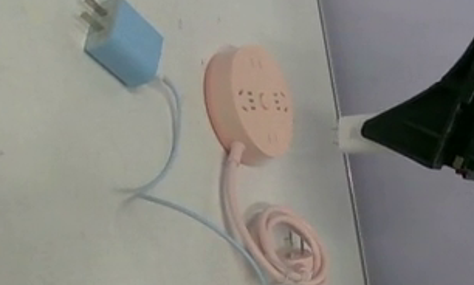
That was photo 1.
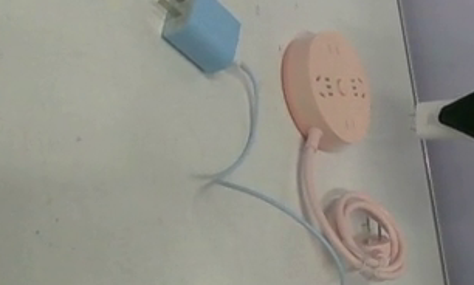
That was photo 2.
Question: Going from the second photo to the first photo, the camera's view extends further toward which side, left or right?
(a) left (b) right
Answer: b

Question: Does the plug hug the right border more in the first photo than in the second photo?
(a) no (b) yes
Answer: a

